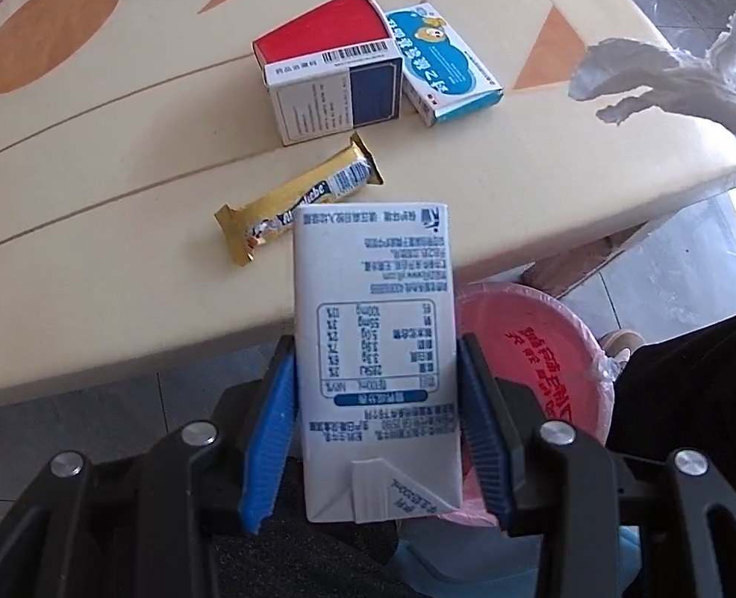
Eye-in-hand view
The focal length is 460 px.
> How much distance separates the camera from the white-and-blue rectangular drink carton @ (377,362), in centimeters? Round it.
It's roughly 11 centimetres from the lens.
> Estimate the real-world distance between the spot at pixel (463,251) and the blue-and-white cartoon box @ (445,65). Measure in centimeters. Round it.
About 14 centimetres.
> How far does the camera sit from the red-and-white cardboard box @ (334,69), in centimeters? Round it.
Roughly 25 centimetres.
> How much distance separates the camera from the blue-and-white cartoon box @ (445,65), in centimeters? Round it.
29 centimetres.
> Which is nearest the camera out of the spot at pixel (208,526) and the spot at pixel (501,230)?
Going with the spot at pixel (208,526).
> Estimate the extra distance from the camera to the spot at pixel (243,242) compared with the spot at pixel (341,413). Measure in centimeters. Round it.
Around 16 centimetres, I think.
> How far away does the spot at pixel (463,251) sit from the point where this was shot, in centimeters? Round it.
I'd say 28 centimetres.
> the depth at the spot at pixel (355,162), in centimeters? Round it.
Looks like 27 centimetres.
